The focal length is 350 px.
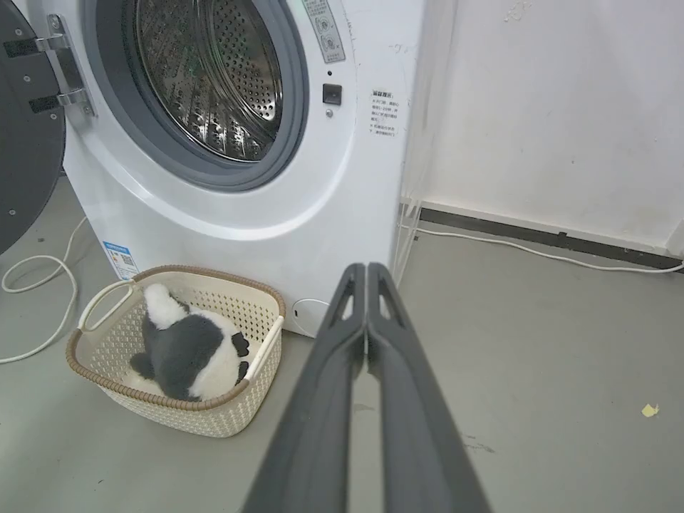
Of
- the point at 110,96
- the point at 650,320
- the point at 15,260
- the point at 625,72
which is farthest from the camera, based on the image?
the point at 15,260

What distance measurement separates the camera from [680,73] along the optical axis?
64.9 centimetres

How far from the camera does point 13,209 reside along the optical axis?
0.513 metres

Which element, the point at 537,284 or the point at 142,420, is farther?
the point at 537,284

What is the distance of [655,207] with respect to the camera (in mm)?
815

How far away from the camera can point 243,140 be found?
1.793 ft

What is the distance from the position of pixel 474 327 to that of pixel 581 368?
0.216 m

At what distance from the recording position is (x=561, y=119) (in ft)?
2.550

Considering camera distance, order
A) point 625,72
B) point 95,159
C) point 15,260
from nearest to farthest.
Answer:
point 95,159, point 625,72, point 15,260

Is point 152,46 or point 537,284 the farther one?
point 537,284

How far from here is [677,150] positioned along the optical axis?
72.8 centimetres

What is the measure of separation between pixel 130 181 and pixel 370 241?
43.2 centimetres

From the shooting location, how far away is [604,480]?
20.26 inches

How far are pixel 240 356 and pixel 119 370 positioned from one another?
8.59 inches

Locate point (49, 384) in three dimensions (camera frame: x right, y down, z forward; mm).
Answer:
(-531, 233, 642)

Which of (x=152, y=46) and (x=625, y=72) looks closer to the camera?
(x=152, y=46)

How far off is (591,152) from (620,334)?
42.7cm

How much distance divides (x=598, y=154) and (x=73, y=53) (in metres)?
1.043

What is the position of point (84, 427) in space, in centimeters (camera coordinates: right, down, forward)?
(-42.4, 28.2, 58.2)

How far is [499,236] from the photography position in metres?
0.996

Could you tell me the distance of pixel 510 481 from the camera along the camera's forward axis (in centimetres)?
52.1

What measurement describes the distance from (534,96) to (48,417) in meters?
1.149

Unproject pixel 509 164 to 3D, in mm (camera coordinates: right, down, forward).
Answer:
(433, -239, 877)
